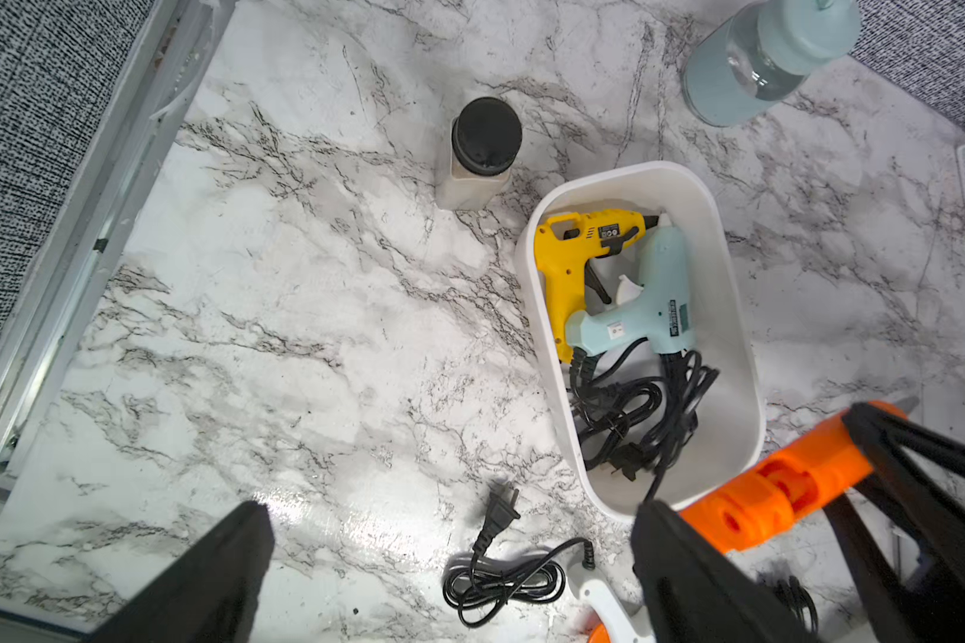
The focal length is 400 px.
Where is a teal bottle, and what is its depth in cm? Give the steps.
Location: (797, 30)
Edges: (751, 4), (803, 79)
Apparent size = √((803 − 751)² + (79 − 4)²) = 91 px
Physical size ≈ 6.8 cm
Distance = focal length × physical size / apparent size = 400 × 6.8 / 91 = 29.9 cm
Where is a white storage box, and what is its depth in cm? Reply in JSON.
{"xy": [655, 188], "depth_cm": 31.8}
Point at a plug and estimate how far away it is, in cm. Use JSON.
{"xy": [501, 513], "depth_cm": 32.7}
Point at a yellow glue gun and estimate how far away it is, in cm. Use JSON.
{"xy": [604, 232], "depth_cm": 32.5}
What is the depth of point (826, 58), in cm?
28.9
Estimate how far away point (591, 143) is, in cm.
36.5
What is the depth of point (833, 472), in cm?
16.7
